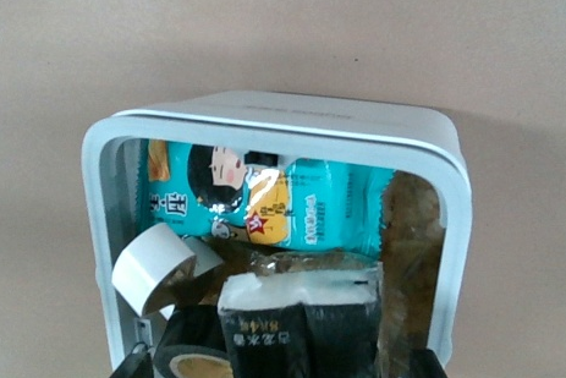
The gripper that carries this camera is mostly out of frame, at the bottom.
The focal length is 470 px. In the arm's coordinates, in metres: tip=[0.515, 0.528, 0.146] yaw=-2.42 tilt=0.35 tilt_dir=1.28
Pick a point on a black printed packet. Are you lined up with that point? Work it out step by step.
Black printed packet: pixel (305, 372)
Where the gripper would land: (282, 362)
Offset right in the picture ≈ 0.010 m
Offset up in the picture ≈ 0.002 m
Picture right, in the arm's axes = (cos(yaw), sin(yaw)) = (cos(-2.42), sin(-2.42)) = (-0.751, -0.661)
Picture up, in the arm's axes = (-sin(yaw), cos(yaw)) = (0.661, -0.751)
Move = offset right * picture right + offset up * picture up = 0.010 * (-0.751, -0.661) + 0.002 * (0.661, -0.751) = (-0.006, -0.008) m
Target = tip + move = (0.515, 0.528) + (-0.006, -0.008) = (0.509, 0.520) m
Distance to move = sqrt((-0.006)^2 + (-0.008)^2) = 0.010 m
Lined up (within 0.02 m)? 0.010 < 0.02, so yes
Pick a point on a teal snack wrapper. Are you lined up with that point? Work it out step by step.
Teal snack wrapper: pixel (268, 201)
Where the gripper would land: (282, 362)
Offset right in the picture ≈ -0.018 m
Offset up in the picture ≈ 0.044 m
Picture right, in the arm's axes = (cos(yaw), sin(yaw)) = (cos(-2.42), sin(-2.42)) = (-0.751, -0.661)
Picture up, in the arm's axes = (-sin(yaw), cos(yaw)) = (0.661, -0.751)
Move = offset right * picture right + offset up * picture up = -0.018 * (-0.751, -0.661) + 0.044 * (0.661, -0.751) = (0.043, -0.021) m
Target = tip + move = (0.515, 0.528) + (0.043, -0.021) = (0.558, 0.507) m
Distance to move = sqrt(0.043^2 + (-0.021)^2) = 0.048 m
Lined up (within 0.02 m)? 0.048 >= 0.02, so no
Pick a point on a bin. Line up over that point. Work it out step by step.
Bin: pixel (285, 121)
Where the gripper would land: (282, 362)
Offset right in the picture ≈ -0.009 m
Offset up in the picture ≈ 0.077 m
Picture right, in the arm's axes = (cos(yaw), sin(yaw)) = (cos(-2.42), sin(-2.42)) = (-0.751, -0.661)
Picture up, in the arm's axes = (-sin(yaw), cos(yaw)) = (0.661, -0.751)
Move = offset right * picture right + offset up * picture up = -0.009 * (-0.751, -0.661) + 0.077 * (0.661, -0.751) = (0.058, -0.052) m
Target = tip + move = (0.515, 0.528) + (0.058, -0.052) = (0.573, 0.476) m
Distance to move = sqrt(0.058^2 + (-0.052)^2) = 0.078 m
Lined up before moving (within 0.02 m)? 0.078 >= 0.02, so no
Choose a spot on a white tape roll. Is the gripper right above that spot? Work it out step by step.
White tape roll: pixel (153, 269)
Where the gripper would land: (282, 362)
Offset right in the picture ≈ -0.056 m
Offset up in the picture ≈ 0.023 m
Picture right, in the arm's axes = (cos(yaw), sin(yaw)) = (cos(-2.42), sin(-2.42)) = (-0.751, -0.661)
Picture up, in the arm's axes = (-sin(yaw), cos(yaw)) = (0.661, -0.751)
Move = offset right * picture right + offset up * picture up = -0.056 * (-0.751, -0.661) + 0.023 * (0.661, -0.751) = (0.057, 0.020) m
Target = tip + move = (0.515, 0.528) + (0.057, 0.020) = (0.572, 0.548) m
Distance to move = sqrt(0.057^2 + 0.020^2) = 0.060 m
Lined up (within 0.02 m)? 0.060 >= 0.02, so no
